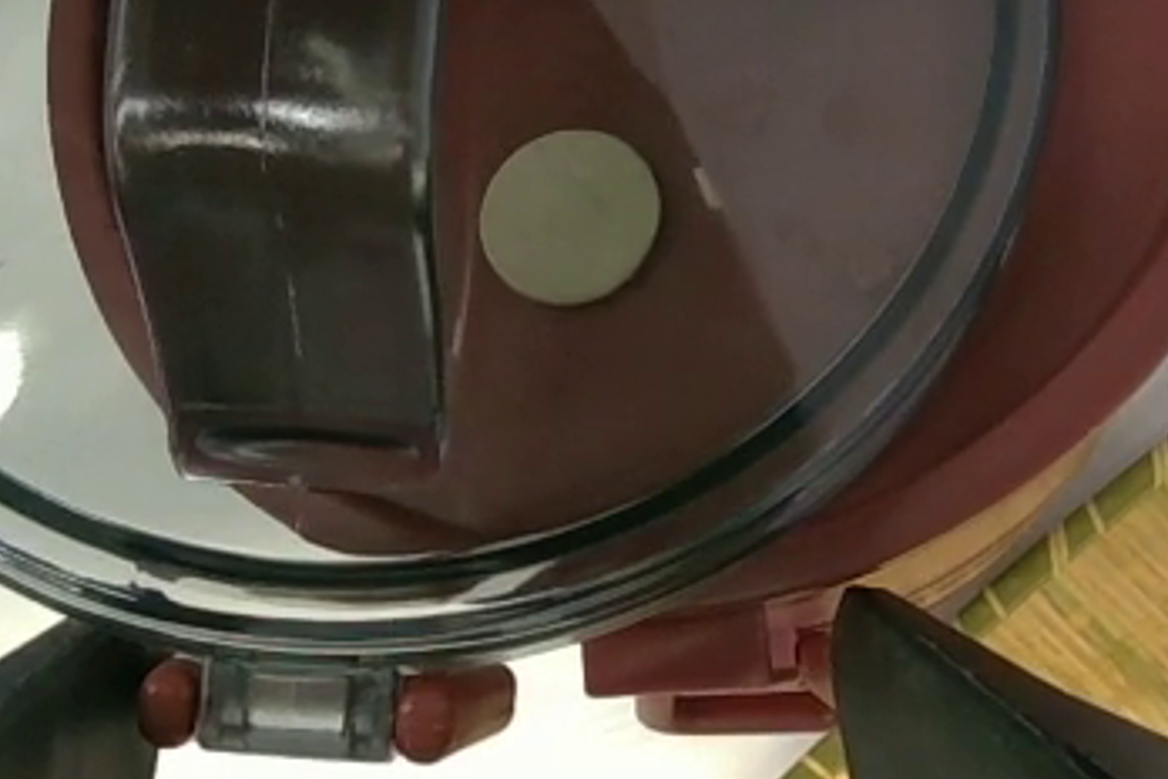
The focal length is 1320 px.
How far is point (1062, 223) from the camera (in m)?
0.140
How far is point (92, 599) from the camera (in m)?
0.128
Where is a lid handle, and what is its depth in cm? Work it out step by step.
Pixel: (273, 58)
Edge pixels: (112, 44), (434, 56)
Apparent span = √((434 − 112)² + (56 − 44)²) = 322 px
Real span ≈ 2.2 cm
Depth = focal length × real span ÷ apparent span = 1320 × 2.2 ÷ 322 = 9.0 cm
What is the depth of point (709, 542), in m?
0.130
